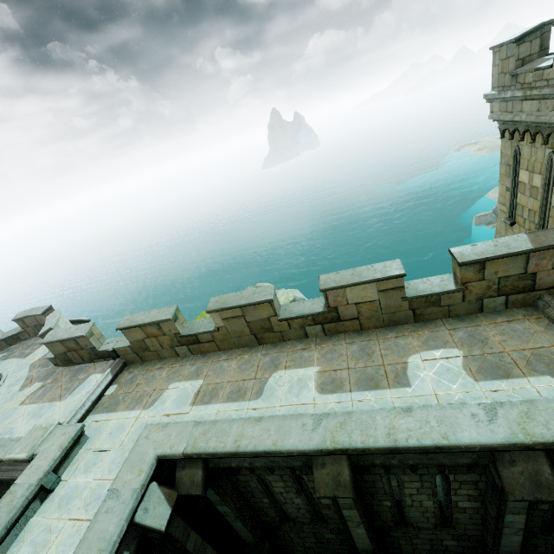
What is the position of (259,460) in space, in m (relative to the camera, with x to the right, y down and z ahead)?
(-0.40, 4.09, 6.19)

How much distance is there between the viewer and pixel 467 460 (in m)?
5.08

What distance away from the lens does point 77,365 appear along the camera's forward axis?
11625 mm

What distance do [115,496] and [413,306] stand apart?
8.51m

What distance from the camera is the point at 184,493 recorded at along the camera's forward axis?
20.3ft

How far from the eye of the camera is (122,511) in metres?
5.58

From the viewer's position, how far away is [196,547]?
273 inches

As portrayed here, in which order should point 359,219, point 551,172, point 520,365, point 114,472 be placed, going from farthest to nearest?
1. point 359,219
2. point 551,172
3. point 114,472
4. point 520,365

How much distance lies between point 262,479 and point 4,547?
586 cm

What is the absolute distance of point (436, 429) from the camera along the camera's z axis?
5.04 metres

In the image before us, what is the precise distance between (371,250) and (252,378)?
62969mm

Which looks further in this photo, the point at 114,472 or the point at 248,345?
the point at 248,345

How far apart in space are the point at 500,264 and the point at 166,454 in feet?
30.5

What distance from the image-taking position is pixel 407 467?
5.89 meters

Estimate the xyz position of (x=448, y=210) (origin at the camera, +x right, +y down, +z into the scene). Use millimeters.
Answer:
(39700, -15300, 64000)

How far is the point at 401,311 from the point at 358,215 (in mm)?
72695

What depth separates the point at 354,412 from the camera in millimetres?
5809

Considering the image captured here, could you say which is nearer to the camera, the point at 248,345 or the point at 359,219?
the point at 248,345

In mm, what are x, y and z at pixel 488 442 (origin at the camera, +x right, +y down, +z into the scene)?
(3534, 2768, 4625)

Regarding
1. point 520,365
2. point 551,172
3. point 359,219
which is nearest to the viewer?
point 520,365

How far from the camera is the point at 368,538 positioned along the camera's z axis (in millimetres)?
6910

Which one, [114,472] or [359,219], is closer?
[114,472]

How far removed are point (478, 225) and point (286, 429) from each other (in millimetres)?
48503
